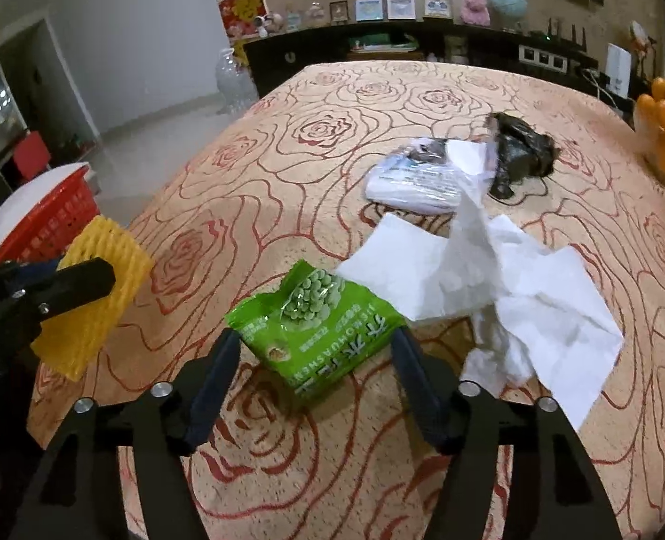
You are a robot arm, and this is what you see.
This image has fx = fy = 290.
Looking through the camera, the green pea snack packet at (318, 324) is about 114 millimeters away.
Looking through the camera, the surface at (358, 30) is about 965 millimeters away.
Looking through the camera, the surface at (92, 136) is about 2402 millimeters away.
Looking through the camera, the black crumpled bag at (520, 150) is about 159 millimeters away.
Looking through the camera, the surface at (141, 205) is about 1082 millimeters away.
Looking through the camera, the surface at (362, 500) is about 86 millimeters away.
